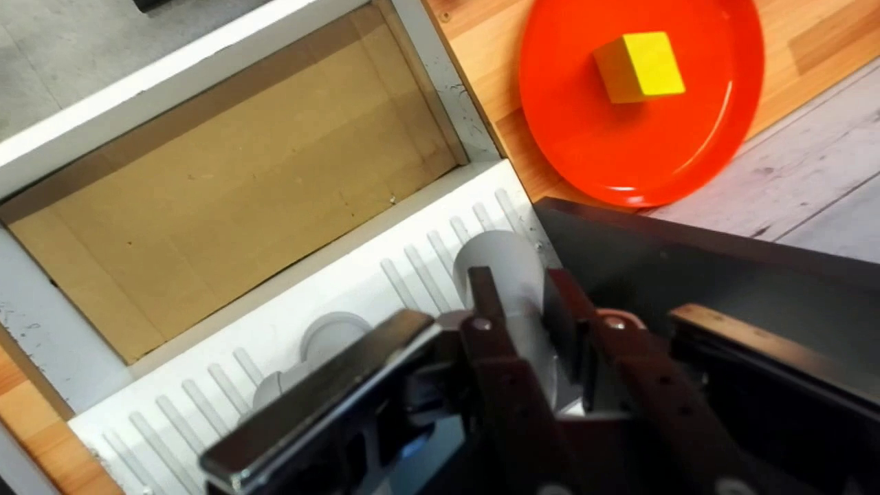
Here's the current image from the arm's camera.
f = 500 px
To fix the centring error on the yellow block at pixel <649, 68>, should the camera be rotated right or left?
right
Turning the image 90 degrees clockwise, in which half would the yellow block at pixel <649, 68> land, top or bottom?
bottom
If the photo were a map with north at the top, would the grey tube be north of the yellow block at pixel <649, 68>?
no
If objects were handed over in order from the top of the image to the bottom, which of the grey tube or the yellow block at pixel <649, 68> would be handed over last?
the grey tube
